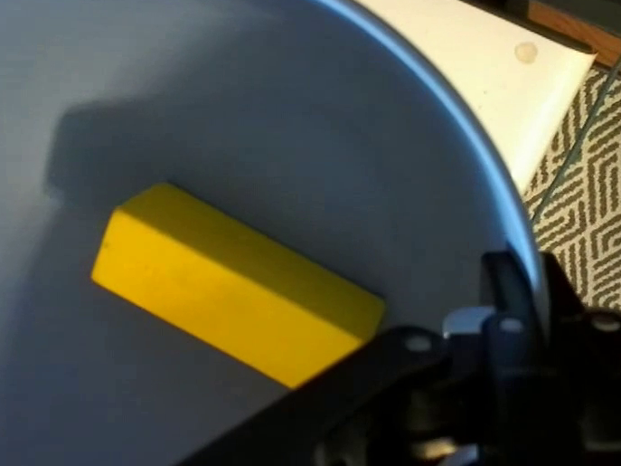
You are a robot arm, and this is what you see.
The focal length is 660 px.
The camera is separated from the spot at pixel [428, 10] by 38.5 cm.
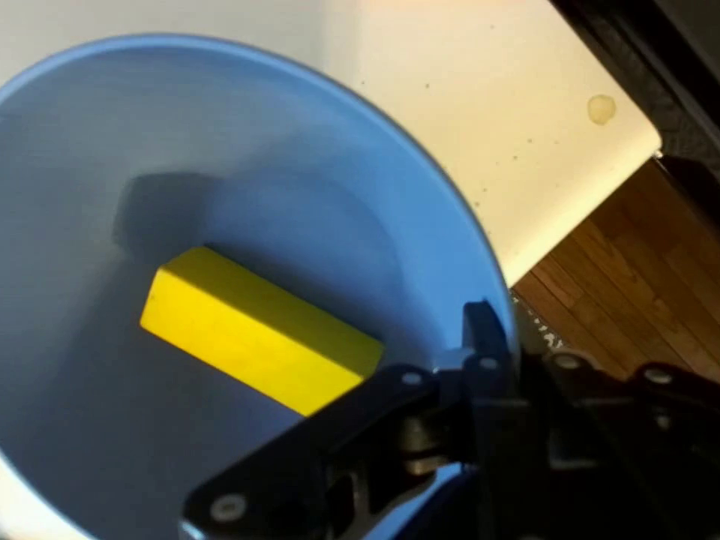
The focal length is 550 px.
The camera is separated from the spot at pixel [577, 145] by 24.6 cm.
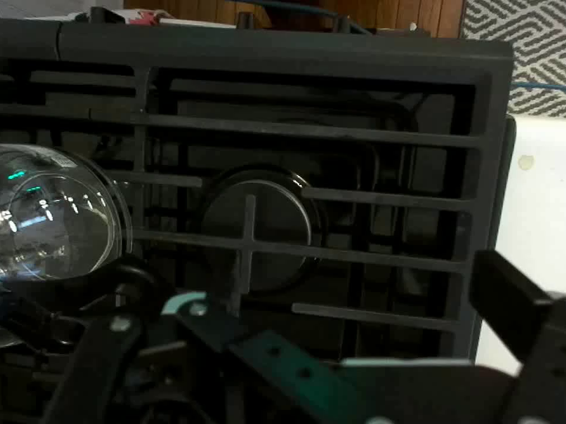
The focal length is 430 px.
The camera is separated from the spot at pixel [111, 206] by 34.5 cm.
